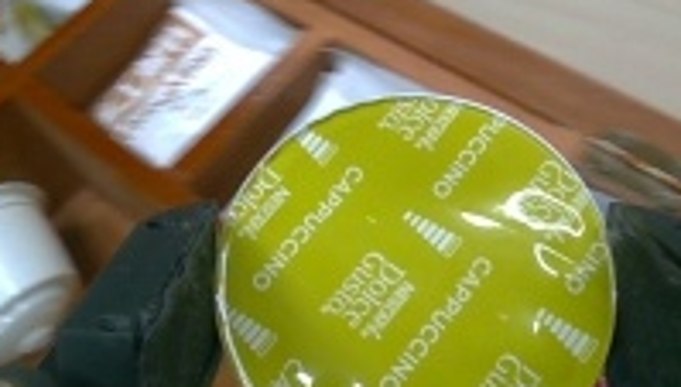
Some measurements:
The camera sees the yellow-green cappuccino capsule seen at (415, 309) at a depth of 8.6 cm.
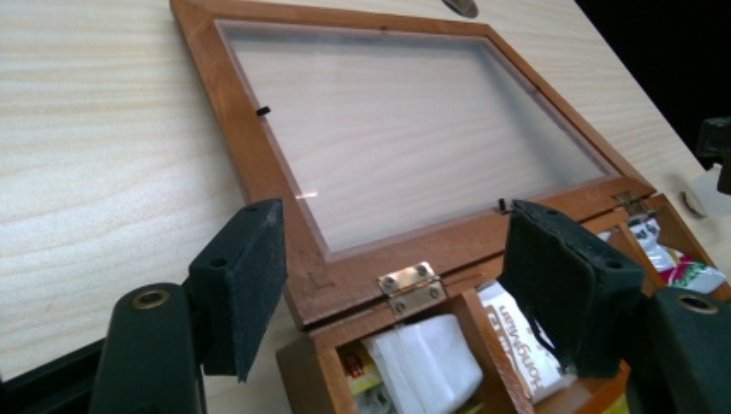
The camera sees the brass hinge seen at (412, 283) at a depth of 13.9 cm.
